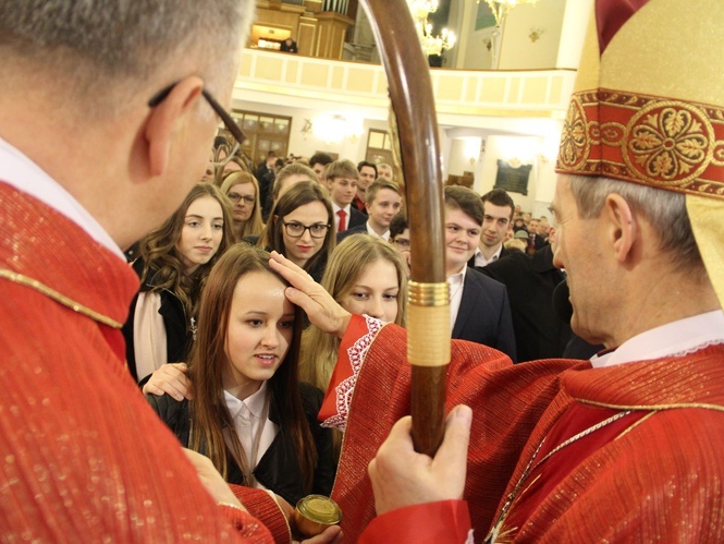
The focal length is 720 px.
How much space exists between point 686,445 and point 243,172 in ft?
14.4

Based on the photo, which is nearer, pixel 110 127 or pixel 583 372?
pixel 110 127

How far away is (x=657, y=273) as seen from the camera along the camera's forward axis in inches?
51.5

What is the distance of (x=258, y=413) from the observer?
2.36 meters

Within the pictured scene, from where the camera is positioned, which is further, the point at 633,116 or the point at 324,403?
the point at 324,403

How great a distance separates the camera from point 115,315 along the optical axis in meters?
0.79

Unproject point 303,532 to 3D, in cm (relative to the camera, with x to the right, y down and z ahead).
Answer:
(-12, 55, 153)

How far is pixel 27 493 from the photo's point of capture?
0.62 meters

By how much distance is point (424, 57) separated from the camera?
1.07 metres

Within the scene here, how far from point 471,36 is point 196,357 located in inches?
886

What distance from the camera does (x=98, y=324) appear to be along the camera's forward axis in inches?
30.6

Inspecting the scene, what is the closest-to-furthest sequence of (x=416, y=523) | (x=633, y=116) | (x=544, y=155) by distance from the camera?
1. (x=416, y=523)
2. (x=633, y=116)
3. (x=544, y=155)

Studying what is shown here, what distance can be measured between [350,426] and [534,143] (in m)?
15.1

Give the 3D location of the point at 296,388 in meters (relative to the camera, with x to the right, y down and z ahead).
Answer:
(-0.22, 0.39, 2.41)

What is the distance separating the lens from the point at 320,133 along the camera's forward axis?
1937 cm

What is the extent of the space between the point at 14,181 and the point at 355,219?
6196 mm

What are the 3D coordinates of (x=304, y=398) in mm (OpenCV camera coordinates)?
(-202, 443, 2531)

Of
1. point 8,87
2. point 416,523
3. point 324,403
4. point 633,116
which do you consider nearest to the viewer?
point 8,87

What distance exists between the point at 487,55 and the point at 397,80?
2231 centimetres

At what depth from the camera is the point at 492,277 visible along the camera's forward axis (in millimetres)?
4465

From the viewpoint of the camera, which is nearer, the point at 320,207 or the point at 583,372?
the point at 583,372

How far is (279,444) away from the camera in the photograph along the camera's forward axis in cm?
228

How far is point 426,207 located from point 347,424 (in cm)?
102
